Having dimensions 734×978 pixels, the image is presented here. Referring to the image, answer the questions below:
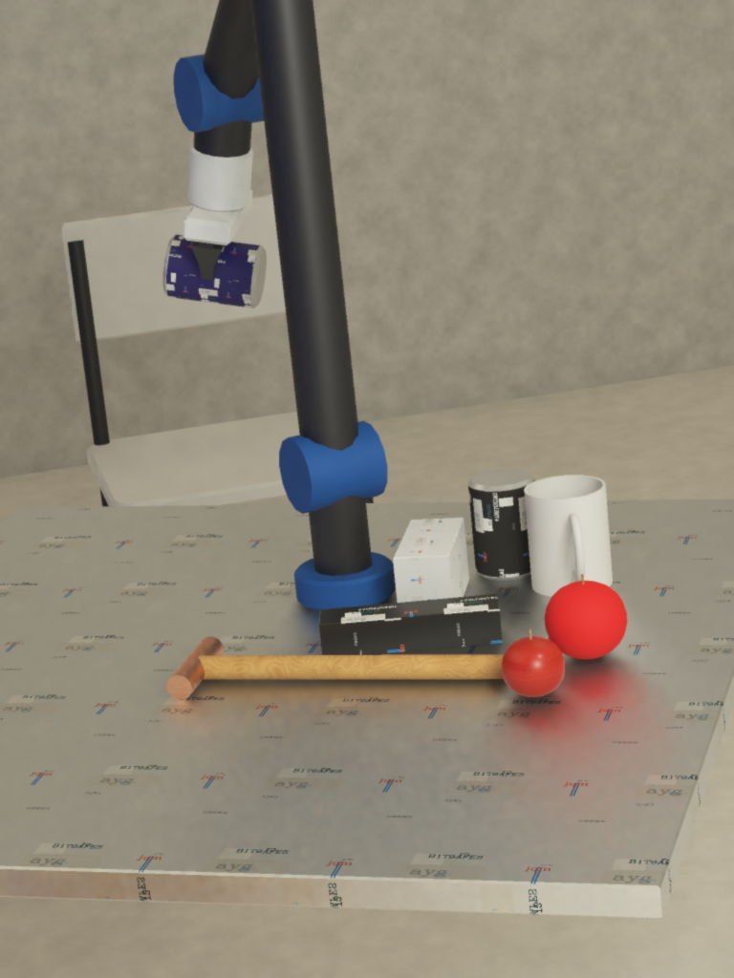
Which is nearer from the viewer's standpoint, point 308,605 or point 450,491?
point 308,605

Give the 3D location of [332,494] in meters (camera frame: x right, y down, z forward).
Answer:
(-0.038, 0.006, 2.741)

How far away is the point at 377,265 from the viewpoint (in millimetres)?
6041

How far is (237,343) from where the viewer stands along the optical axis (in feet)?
19.73

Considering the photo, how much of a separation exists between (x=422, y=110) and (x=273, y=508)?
2.96 m

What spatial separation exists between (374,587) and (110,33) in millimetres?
3253

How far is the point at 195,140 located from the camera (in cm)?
289.0

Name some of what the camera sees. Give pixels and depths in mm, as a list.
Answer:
- can (227, 281): 2936 mm

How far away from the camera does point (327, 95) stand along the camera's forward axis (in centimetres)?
590.6

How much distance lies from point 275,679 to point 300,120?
22.89 inches

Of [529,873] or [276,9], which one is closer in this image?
[529,873]

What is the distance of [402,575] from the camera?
2.70 m

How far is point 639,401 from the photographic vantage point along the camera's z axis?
19.928ft

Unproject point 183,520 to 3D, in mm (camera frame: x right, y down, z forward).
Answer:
(-228, 39, 3155)

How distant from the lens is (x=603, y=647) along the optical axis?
99.71 inches

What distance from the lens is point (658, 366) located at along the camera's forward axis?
6268 millimetres

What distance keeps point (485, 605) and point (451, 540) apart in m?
0.13
